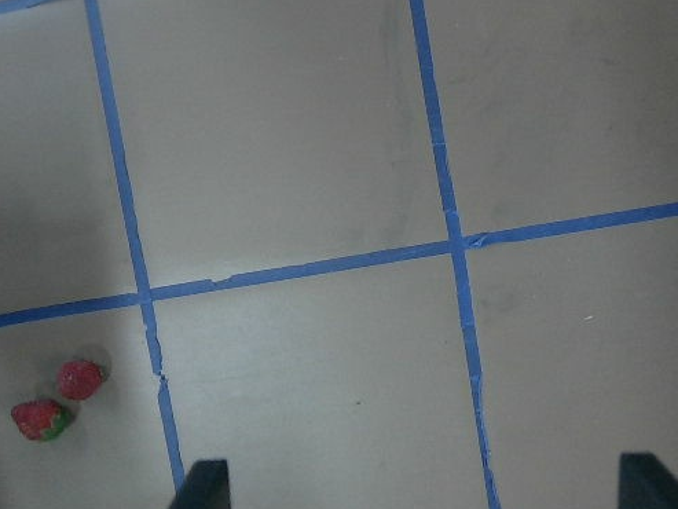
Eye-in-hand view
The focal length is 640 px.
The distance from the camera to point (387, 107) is 47.1 cm.
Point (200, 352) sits 50.4 cm from the camera.
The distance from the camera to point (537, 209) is 46.5 cm.
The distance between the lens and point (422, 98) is 46.8 cm.
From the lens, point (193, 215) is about 49.6 cm away.
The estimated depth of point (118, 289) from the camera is 50.8 cm.
